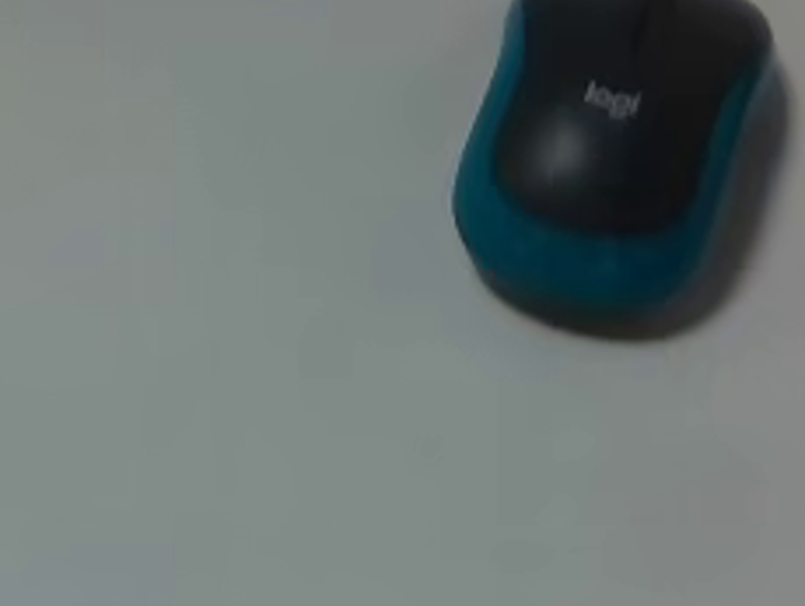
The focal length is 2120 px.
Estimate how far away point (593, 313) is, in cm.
45.7
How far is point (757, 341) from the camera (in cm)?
45.2
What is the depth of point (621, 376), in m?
0.449
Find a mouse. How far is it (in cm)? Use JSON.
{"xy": [607, 155], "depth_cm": 43.2}
